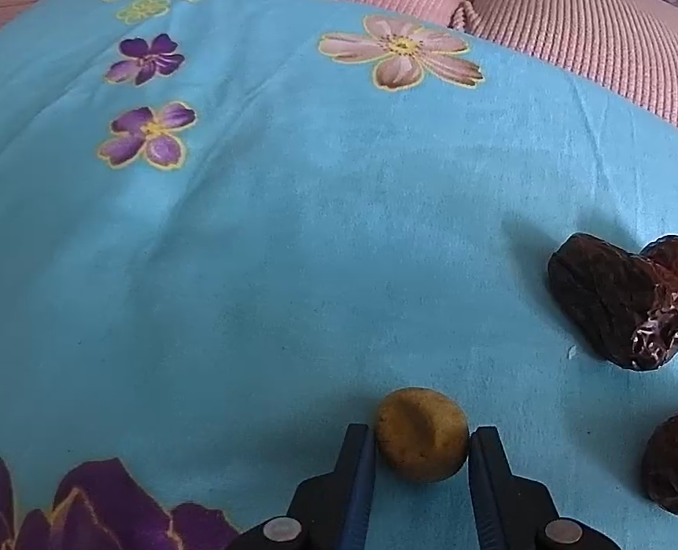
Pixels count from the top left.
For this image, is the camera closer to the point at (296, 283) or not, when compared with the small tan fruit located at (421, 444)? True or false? False.
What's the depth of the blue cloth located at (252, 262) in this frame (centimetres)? About 15.4 cm from the camera.
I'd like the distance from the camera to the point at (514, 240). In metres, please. It's about 0.170 m away.
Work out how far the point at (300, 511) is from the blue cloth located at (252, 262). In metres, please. Close to 0.087 m.
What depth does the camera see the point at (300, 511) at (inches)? About 3.3 in.
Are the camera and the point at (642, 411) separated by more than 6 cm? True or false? True.
